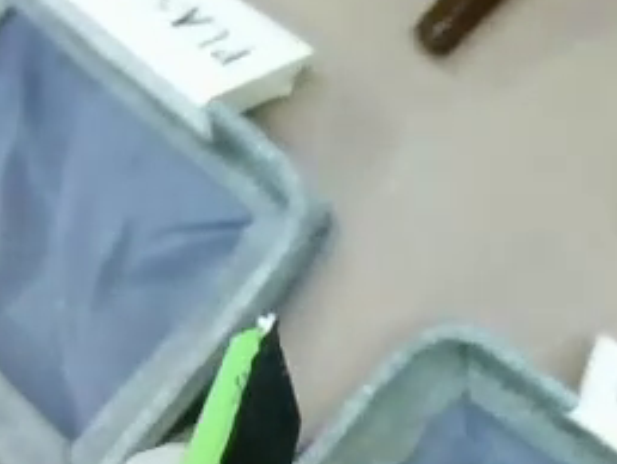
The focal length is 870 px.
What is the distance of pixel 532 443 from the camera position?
0.437m

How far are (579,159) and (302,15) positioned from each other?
180 millimetres

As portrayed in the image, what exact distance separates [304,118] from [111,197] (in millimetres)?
118

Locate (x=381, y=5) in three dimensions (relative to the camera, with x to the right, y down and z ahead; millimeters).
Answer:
(40, -131, 493)

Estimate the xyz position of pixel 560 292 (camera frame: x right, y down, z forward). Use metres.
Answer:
(0.136, 0.035, 0.459)

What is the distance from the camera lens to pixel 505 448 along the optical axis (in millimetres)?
439

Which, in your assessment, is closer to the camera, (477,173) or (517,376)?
(517,376)

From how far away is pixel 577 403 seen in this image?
1.146ft

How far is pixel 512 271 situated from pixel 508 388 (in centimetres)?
6.8

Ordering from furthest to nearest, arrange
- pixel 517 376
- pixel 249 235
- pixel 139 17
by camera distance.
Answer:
pixel 249 235 > pixel 139 17 > pixel 517 376

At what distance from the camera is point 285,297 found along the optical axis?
0.471 m

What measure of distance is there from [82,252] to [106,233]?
0.018m

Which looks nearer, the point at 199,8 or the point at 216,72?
the point at 216,72

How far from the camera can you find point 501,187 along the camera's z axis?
18.53 inches

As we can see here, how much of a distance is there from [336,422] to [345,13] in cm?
24.6

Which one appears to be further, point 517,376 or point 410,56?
point 410,56

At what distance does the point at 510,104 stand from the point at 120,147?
0.222m

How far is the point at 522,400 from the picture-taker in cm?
42.9

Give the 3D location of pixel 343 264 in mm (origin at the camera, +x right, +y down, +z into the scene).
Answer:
(18, 17, 471)

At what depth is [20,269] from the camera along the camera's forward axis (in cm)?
48.0

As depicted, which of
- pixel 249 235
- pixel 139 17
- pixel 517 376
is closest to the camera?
pixel 517 376

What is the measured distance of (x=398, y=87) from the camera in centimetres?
48.4

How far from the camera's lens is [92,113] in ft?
1.605
